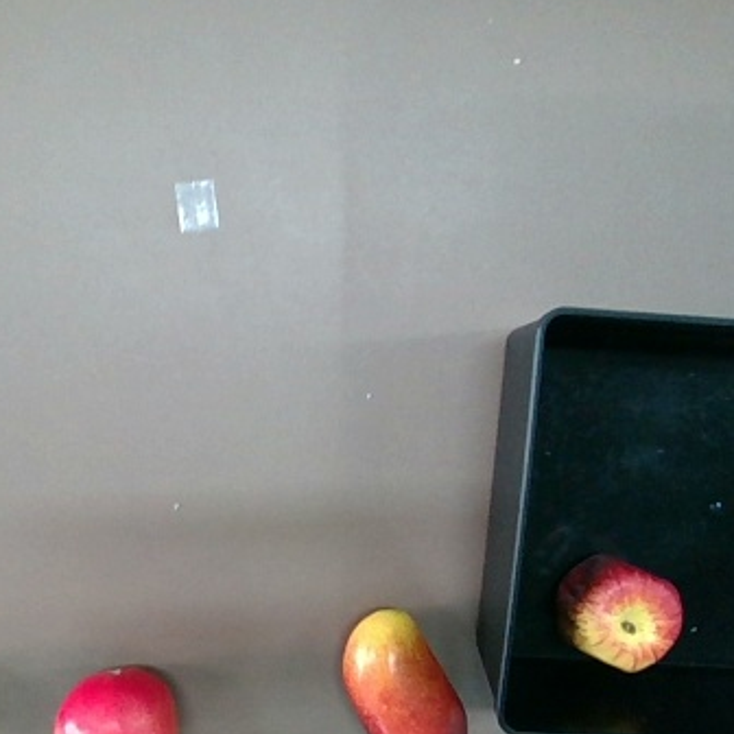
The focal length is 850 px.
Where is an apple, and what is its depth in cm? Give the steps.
Position in the image: (621, 612)
Edges: (560, 584), (675, 642)
Size in the image = sqrt((675 - 560)^2 + (642 - 584)^2) = 129 px
Actual size: about 7.5 cm
Distance from the camera = focal length * actual size / size in the image = 850 * 7.5 / 129 = 49.4 cm
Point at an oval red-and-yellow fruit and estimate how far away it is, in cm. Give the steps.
Position in the image: (407, 704)
Edges: (361, 721), (447, 678)
Size in the image = sqrt((447 - 361)^2 + (721 - 678)^2) = 96 px
Actual size: about 6.1 cm
Distance from the camera = focal length * actual size / size in the image = 850 * 6.1 / 96 = 54.0 cm
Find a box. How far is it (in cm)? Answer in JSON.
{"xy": [708, 453], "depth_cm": 55.8}
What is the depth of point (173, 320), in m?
0.536
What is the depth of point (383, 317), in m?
0.540
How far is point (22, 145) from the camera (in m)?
0.519
